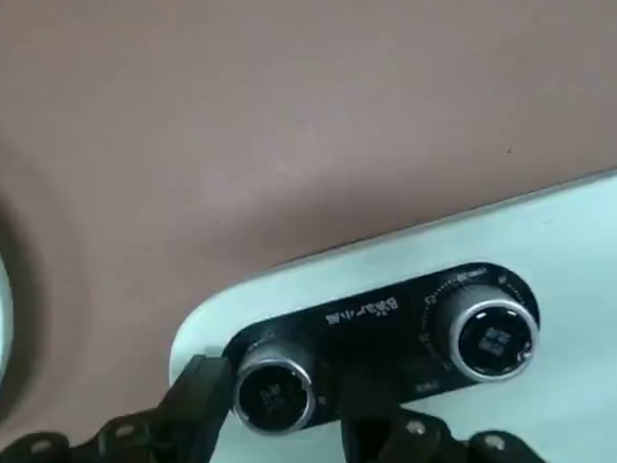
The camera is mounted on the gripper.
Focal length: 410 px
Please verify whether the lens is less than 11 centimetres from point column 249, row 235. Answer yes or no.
no
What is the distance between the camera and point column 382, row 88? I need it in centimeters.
21.5
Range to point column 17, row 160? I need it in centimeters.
23.0
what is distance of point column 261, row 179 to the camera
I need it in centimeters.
22.3
